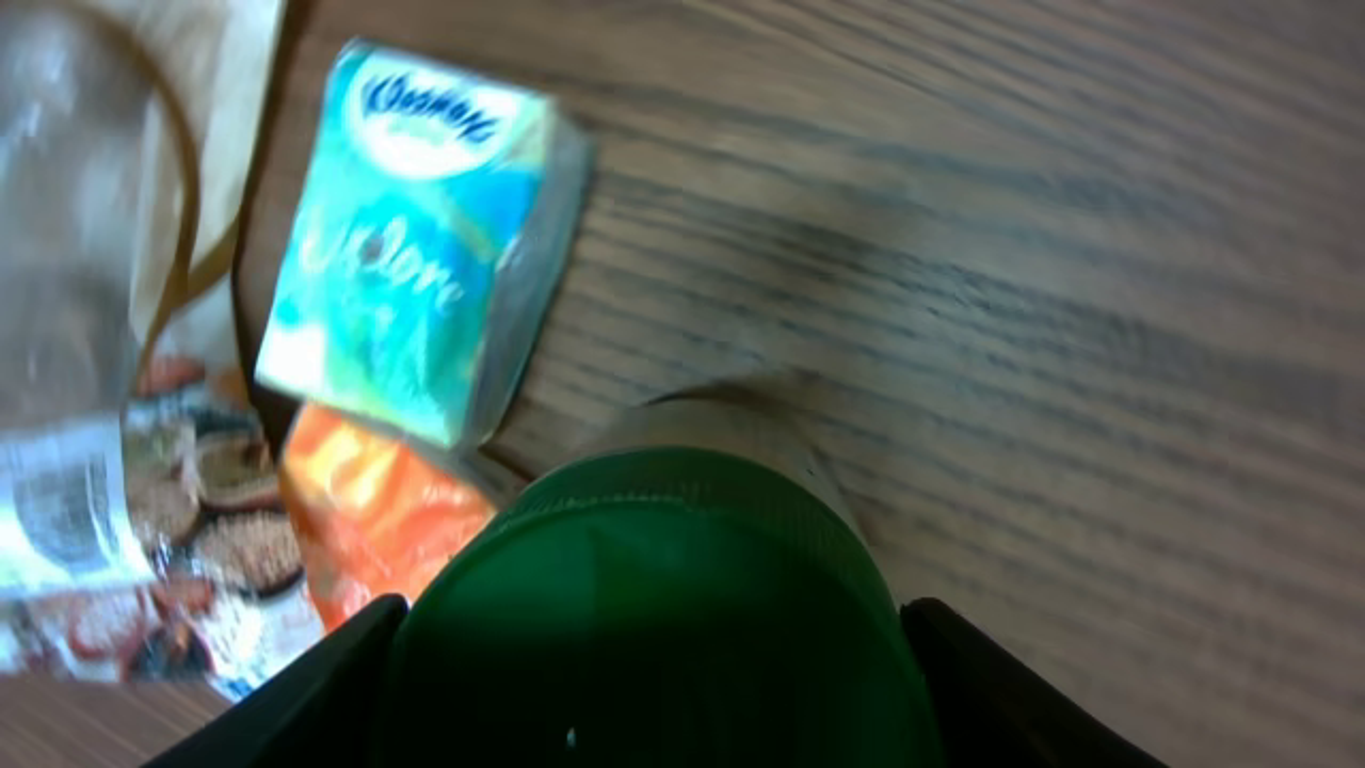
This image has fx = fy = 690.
depth at the tan PanTree snack bag @ (154, 589): 0.141 m
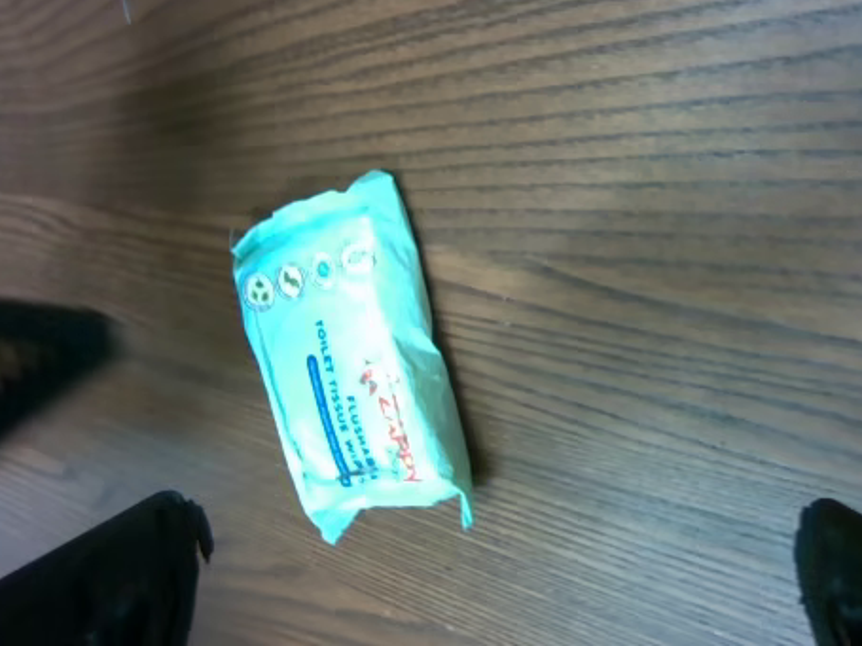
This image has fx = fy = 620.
depth at the teal packet @ (330, 283): 0.208 m
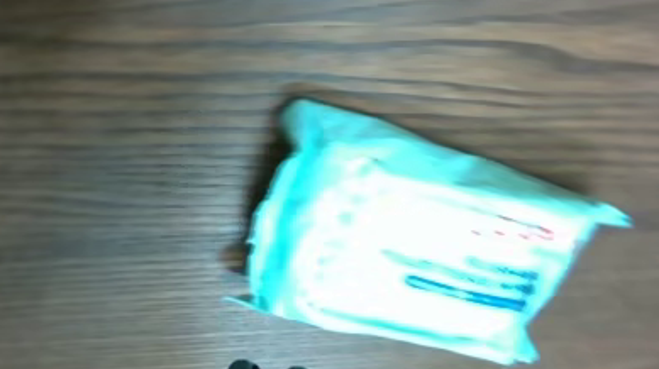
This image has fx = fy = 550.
depth at the teal packet @ (417, 242): 0.176 m
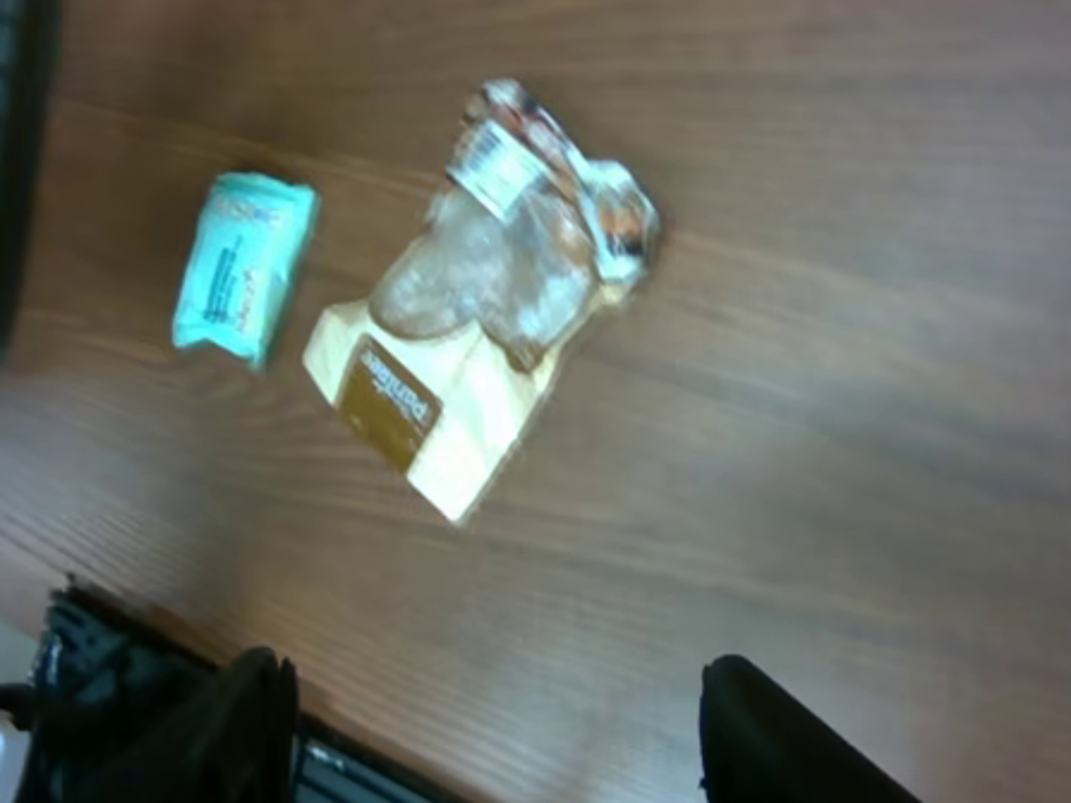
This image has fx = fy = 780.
depth at the tan PanTree snack bag @ (434, 353): 0.456 m
